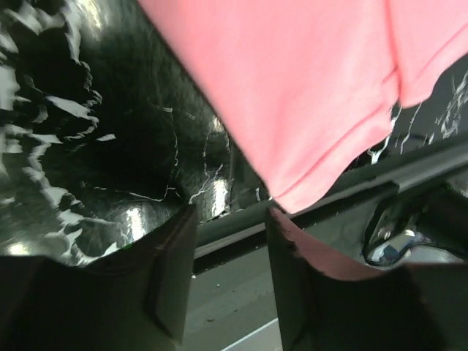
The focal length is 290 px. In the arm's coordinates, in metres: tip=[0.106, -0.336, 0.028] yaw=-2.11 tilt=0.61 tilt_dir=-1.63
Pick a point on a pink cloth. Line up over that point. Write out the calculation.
Pink cloth: pixel (303, 78)
Going straight down, the gripper lands at: (215, 197)
Error right in the image ~ 0.048 m
Error up in the image ~ 0.062 m
Image right, in the arm's axes = (cos(yaw), sin(yaw)) = (cos(-2.11), sin(-2.11)) = (-0.513, -0.858)
Image up, in the arm's axes = (-sin(yaw), cos(yaw)) = (0.858, -0.513)
Move = error right * image right + error up * image up = 0.048 * (-0.513, -0.858) + 0.062 * (0.858, -0.513) = (0.029, -0.073) m
Target = tip + move = (0.106, -0.336) + (0.029, -0.073) = (0.135, -0.409) m
Distance to move = sqrt(0.029**2 + (-0.073)**2) = 0.079 m
Lined up to begin with (within 0.02 m)? 0.079 >= 0.02, so no
